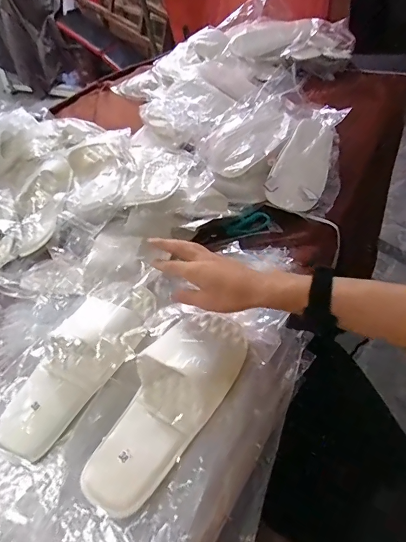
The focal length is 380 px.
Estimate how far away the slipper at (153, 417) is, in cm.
41.3
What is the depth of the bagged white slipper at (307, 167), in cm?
77.3
